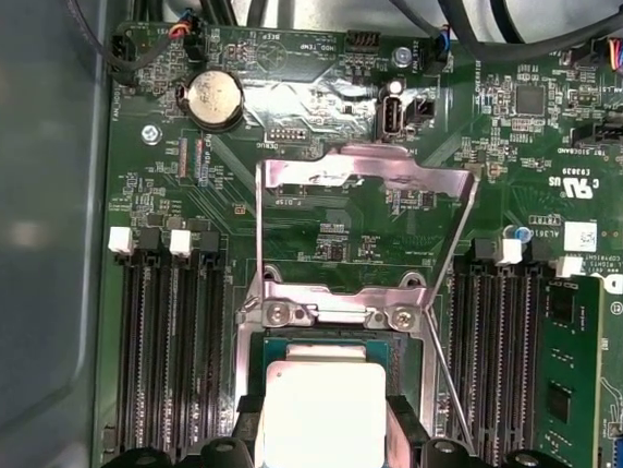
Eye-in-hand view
<question>Estimate how far from the lens the cpu @ (324, 417) is.
A. 0.07 m
B. 0.15 m</question>
<answer>B</answer>
<question>I want to know how far the socket @ (281, 314) is from the camera.
A. 0.04 m
B. 0.08 m
C. 0.16 m
D. 0.02 m</question>
<answer>C</answer>
<question>which one is more distant point (9, 80) or point (418, 404)
A. point (418, 404)
B. point (9, 80)</question>
<answer>A</answer>
<question>how far away is point (150, 297) from the camera in this shot
A. 0.09 m
B. 0.27 m
C. 0.16 m</question>
<answer>C</answer>
<question>Please report the distance between the lens and the motherboard @ (172, 162).
A. 0.36 m
B. 0.78 m
C. 1.72 m
D. 0.16 m</question>
<answer>D</answer>
<question>Compute the norm of the vector from the motherboard @ (172, 162) to the socket @ (281, 314).
A. 0.15 m
B. 0.07 m
C. 0.67 m
D. 0.32 m</question>
<answer>B</answer>
